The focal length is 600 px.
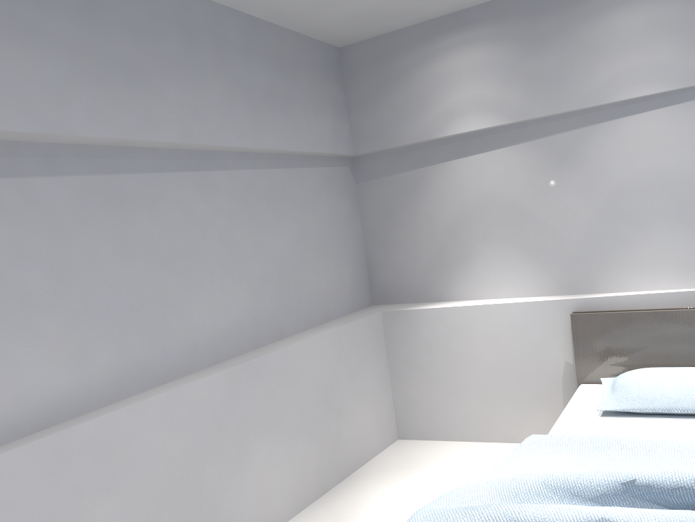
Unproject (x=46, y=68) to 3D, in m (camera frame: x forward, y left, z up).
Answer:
(2.26, 1.13, 0.72)

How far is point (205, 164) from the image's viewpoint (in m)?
3.14

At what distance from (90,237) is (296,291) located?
1.43 metres

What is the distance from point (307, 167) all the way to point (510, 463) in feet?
7.32

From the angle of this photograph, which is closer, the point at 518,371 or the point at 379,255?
the point at 518,371

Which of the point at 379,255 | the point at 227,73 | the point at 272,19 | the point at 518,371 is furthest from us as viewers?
the point at 379,255

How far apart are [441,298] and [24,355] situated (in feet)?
8.77

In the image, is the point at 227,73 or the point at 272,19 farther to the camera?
the point at 272,19

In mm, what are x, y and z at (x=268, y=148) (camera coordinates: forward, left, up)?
(3404, 447, 635)

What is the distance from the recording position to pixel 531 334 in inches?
146

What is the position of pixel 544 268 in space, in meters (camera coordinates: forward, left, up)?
(3.78, -1.24, -0.05)

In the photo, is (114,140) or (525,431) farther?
(525,431)

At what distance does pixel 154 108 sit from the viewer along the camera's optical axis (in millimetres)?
2699

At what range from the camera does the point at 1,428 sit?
2159 mm

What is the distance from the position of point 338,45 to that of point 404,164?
0.94m

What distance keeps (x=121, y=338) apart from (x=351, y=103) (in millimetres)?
2389

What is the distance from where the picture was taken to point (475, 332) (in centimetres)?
385

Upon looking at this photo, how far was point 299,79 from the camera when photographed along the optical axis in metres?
3.75

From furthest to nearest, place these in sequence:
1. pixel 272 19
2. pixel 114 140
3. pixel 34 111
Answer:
pixel 272 19 → pixel 114 140 → pixel 34 111

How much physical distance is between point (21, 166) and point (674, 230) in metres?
3.27

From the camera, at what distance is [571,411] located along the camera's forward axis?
306cm

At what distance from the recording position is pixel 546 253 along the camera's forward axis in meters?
3.76

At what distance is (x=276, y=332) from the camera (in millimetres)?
3505
